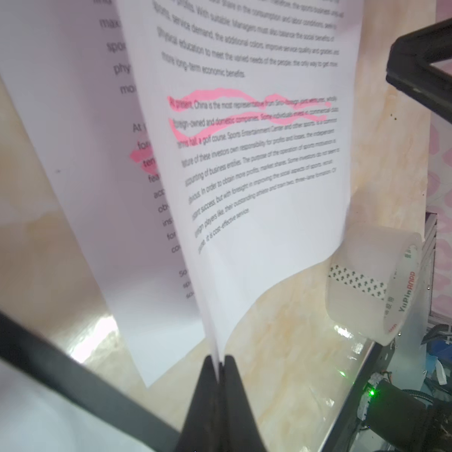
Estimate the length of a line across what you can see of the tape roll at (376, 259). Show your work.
True span ~ 9.2 cm
Opposite edges: (362, 334), (382, 226)
Span in the image = sqrt((382 - 362)**2 + (334 - 226)**2) = 110 px
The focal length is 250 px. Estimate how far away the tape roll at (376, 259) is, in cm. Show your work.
Distance = focal length * true span / span in the image = 250 * 9.2 / 110 = 20.9 cm
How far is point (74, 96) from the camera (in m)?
0.083
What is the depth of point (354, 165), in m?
0.220
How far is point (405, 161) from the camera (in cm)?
30.3
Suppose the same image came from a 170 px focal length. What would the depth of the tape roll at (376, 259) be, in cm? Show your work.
Distance = focal length * true span / span in the image = 170 * 9.2 / 110 = 14.2 cm
